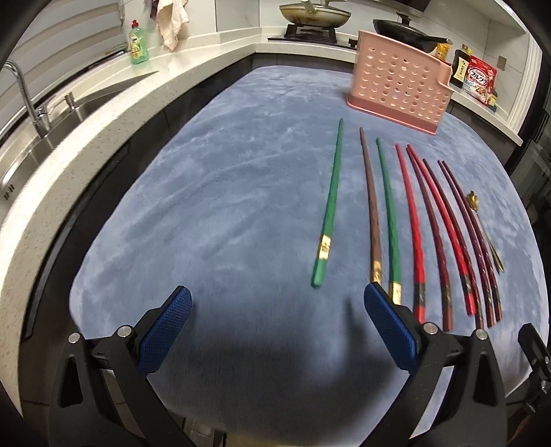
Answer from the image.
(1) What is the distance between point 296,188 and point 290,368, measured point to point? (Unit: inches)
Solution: About 5.7 in.
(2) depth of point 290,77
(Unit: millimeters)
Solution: About 395 mm.
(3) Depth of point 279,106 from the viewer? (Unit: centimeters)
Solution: About 28.7 cm.
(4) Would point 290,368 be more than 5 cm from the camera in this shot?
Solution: Yes.
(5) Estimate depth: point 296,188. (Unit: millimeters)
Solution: About 189 mm.
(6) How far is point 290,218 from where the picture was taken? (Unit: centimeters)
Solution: About 17.0 cm.
